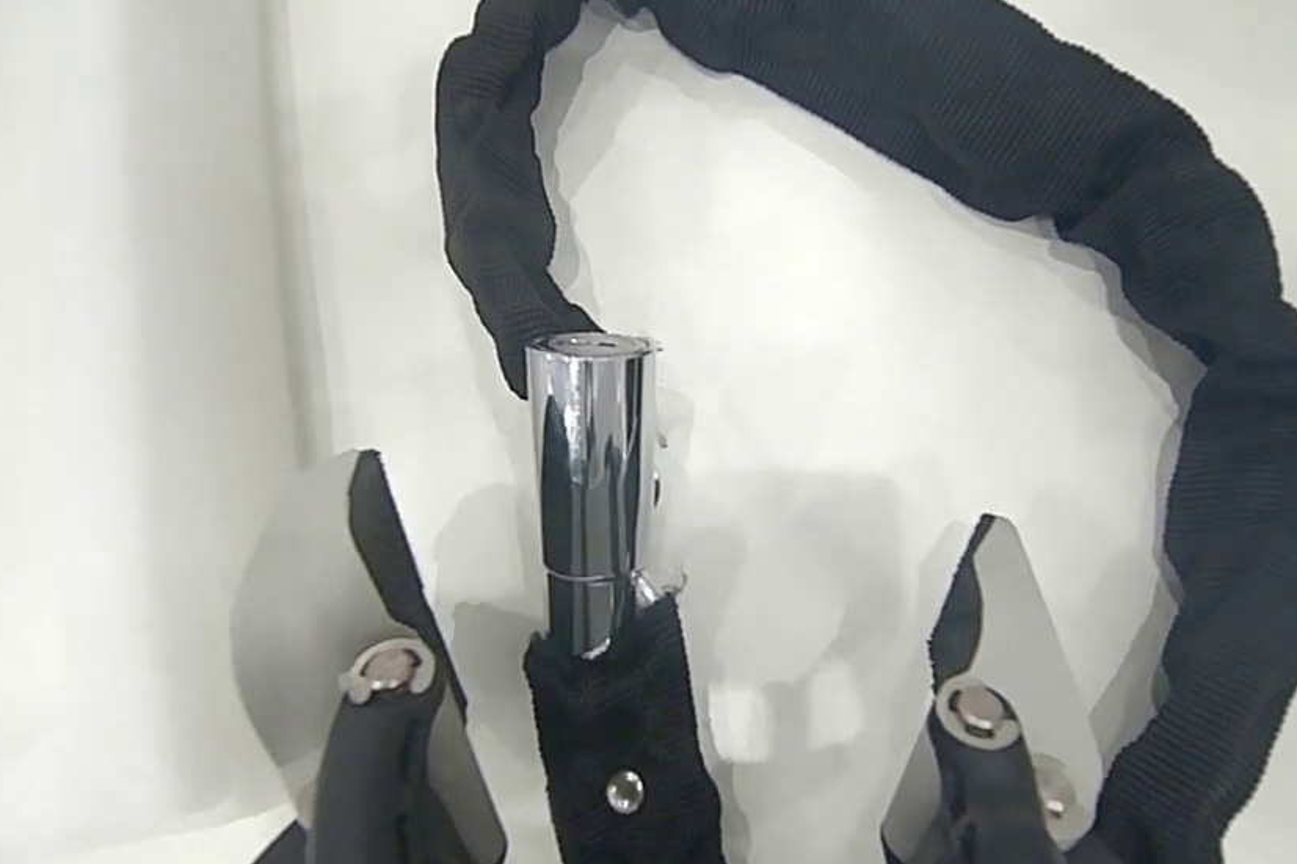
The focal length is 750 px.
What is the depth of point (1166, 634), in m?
0.136
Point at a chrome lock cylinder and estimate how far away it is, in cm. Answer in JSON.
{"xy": [595, 483], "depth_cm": 11.0}
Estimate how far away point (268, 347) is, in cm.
14.7
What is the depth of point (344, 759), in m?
0.083
